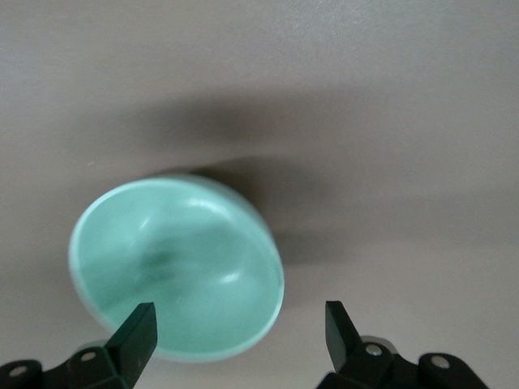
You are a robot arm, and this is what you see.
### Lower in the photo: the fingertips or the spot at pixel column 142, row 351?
In the photo, the spot at pixel column 142, row 351 appears lower than the fingertips.

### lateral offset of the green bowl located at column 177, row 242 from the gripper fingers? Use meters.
The side offset from the fingertips to the green bowl located at column 177, row 242 works out to 0.052 m to the left.

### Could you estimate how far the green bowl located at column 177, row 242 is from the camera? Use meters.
The distance between the camera and the green bowl located at column 177, row 242 comes out to 0.235 m.

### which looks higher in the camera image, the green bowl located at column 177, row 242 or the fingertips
In the camera image, the green bowl located at column 177, row 242 appears higher than the fingertips.

